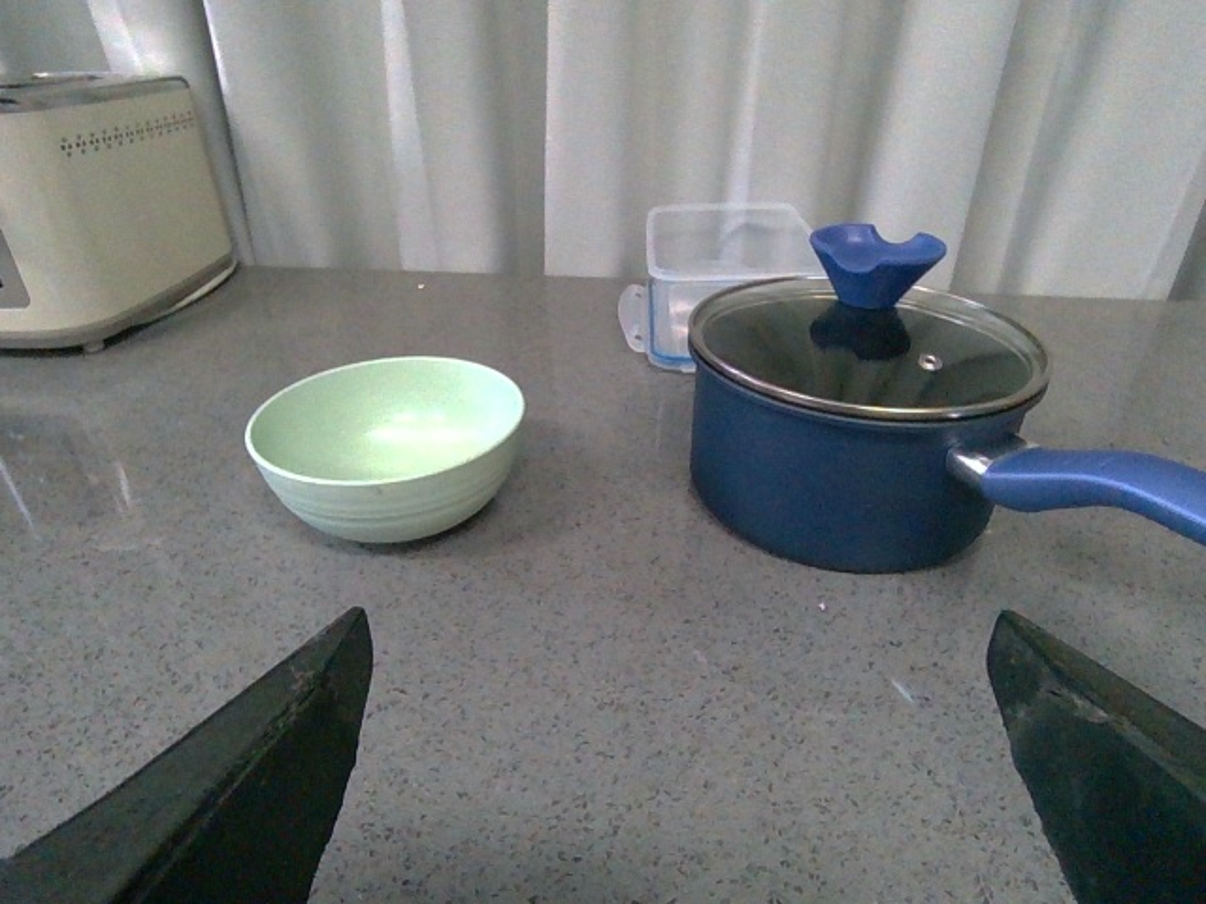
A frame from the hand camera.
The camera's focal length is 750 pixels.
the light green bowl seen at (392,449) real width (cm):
12.3
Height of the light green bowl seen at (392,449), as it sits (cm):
5.6
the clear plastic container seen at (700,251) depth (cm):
73.1
